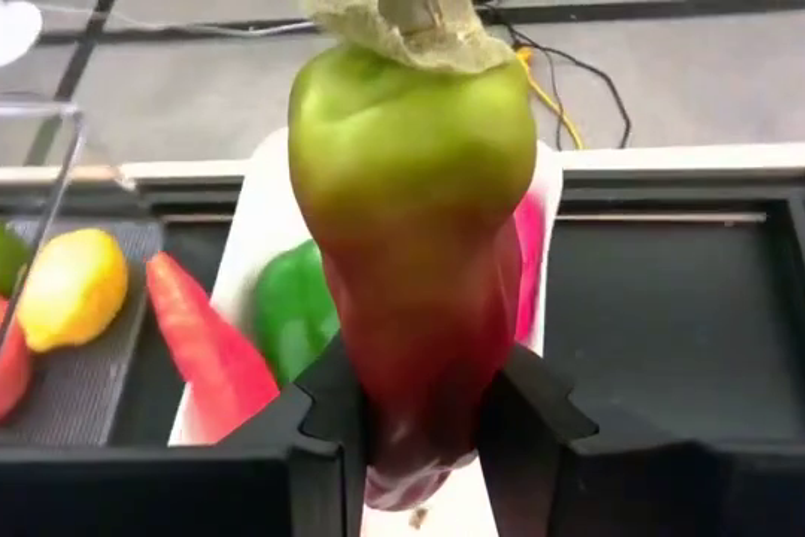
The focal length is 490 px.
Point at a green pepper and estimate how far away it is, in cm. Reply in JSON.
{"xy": [297, 315], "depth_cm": 20.5}
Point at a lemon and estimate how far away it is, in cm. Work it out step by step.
Position in the image: (78, 281)
Endpoints: (58, 236), (84, 342)
Size in the image = √((84 - 58)² + (342 - 236)²) = 109 px
True size ≈ 6.2 cm
Distance from the camera = focal length · true size / size in the image = 490 · 6.2 / 109 = 27.9 cm
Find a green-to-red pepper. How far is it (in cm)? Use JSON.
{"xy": [412, 140], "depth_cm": 5.6}
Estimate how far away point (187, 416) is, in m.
0.19
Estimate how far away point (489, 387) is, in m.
0.09
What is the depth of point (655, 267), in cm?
26.4
